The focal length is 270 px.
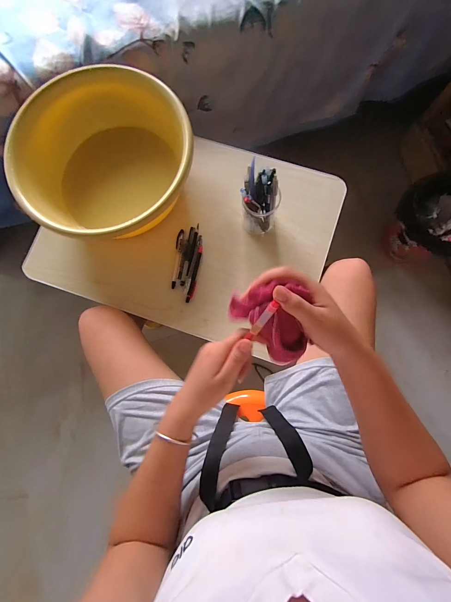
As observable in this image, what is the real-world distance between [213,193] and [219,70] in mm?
332

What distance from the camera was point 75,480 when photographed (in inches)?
38.11

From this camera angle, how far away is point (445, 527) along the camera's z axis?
27.1cm

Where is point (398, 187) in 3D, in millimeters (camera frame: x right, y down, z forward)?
(717, -471, 1101)

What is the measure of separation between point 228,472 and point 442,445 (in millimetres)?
1115

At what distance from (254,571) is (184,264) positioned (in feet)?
1.743

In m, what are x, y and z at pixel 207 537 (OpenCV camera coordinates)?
(-0.016, 0.211, 0.236)

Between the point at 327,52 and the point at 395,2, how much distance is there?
168 mm

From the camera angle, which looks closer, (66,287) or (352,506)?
(352,506)

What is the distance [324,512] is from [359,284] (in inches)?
15.91

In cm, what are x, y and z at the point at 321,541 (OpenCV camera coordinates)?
(8.0, 20.0, 22.1)

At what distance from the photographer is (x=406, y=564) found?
0.643 feet

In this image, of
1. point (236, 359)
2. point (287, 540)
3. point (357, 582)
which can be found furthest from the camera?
point (236, 359)

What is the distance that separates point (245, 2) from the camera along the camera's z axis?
1.936ft

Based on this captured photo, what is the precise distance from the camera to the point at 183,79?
0.658 m

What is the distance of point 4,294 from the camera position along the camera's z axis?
116.7 centimetres

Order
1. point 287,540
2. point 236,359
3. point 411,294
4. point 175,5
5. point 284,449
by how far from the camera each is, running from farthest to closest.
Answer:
point 411,294 → point 175,5 → point 284,449 → point 236,359 → point 287,540

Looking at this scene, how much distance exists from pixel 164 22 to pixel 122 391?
79.5 cm

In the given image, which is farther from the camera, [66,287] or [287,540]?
[66,287]

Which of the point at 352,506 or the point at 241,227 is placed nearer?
the point at 352,506

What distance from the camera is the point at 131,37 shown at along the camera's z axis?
59.0 centimetres

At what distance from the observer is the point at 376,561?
0.200 m

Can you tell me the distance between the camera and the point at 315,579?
198mm
